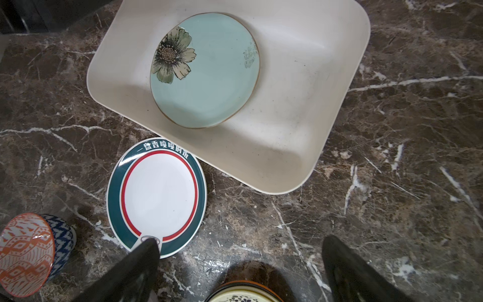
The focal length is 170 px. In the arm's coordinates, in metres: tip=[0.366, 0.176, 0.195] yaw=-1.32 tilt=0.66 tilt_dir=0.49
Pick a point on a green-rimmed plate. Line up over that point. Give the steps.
Green-rimmed plate: pixel (156, 189)
Spot straight below the gripper: (260, 203)
Gap right in the picture: about -0.177 m
Gap up in the picture: about 0.021 m
Picture right, in the arm's axes = (cos(yaw), sin(yaw)) = (cos(-1.32), sin(-1.32)) = (0.248, -0.969)
Picture up, in the arm's axes = (-sin(yaw), cos(yaw)) = (0.969, 0.248)
Move = gap right * picture right + gap up * picture up = -0.177 * (0.248, -0.969) + 0.021 * (0.969, 0.248) = (-0.024, 0.177) m
Goal = tip + move = (0.366, 0.176) + (-0.024, 0.177) = (0.342, 0.353) m
Distance to move = sqrt((-0.024)^2 + 0.177^2) = 0.179 m
Lined up already (within 0.02 m)? 0.179 >= 0.02, so no
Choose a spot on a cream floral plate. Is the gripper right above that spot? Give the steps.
Cream floral plate: pixel (205, 66)
Spot straight below the gripper: (260, 203)
Gap right in the picture: about -0.092 m
Gap up in the picture: about 0.225 m
Picture right, in the arm's axes = (cos(yaw), sin(yaw)) = (cos(-1.32), sin(-1.32)) = (0.248, -0.969)
Picture up, in the arm's axes = (-sin(yaw), cos(yaw)) = (0.969, 0.248)
Move = gap right * picture right + gap up * picture up = -0.092 * (0.248, -0.969) + 0.225 * (0.969, 0.248) = (0.195, 0.145) m
Goal = tip + move = (0.366, 0.176) + (0.195, 0.145) = (0.561, 0.321) m
Distance to move = sqrt(0.195^2 + 0.145^2) = 0.243 m
Lined up (within 0.02 m)? 0.243 >= 0.02, so no
